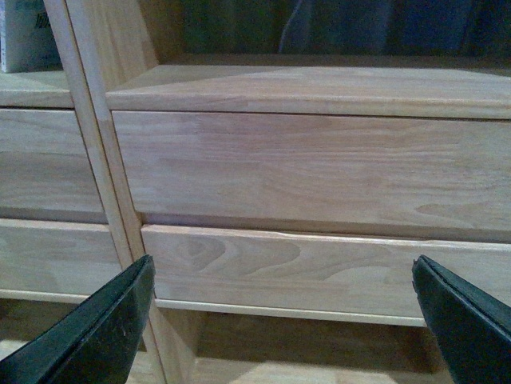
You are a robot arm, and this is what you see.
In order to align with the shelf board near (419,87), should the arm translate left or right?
right
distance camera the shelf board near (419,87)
35.6 centimetres
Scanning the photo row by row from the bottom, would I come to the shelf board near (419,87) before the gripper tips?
no
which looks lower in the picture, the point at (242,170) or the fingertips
the fingertips
